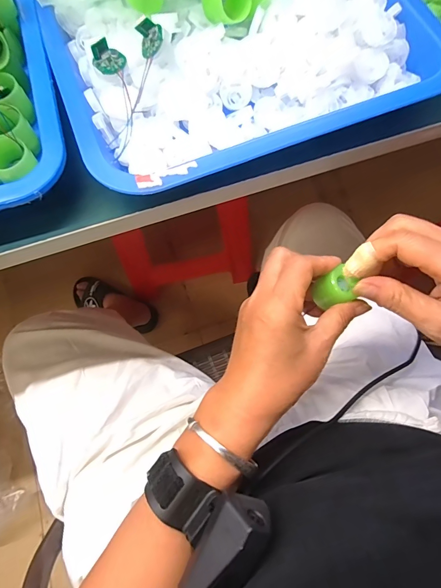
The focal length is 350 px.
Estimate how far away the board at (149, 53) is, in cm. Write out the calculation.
Edge pixels: (158, 23), (117, 159)
Actual span ~ 10.8 cm
Apparent span = sqrt((158 - 117)**2 + (159 - 23)**2) = 142 px
Distance = focal length * actual span / apparent span = 350 * 10.8 / 142 = 26.6 cm
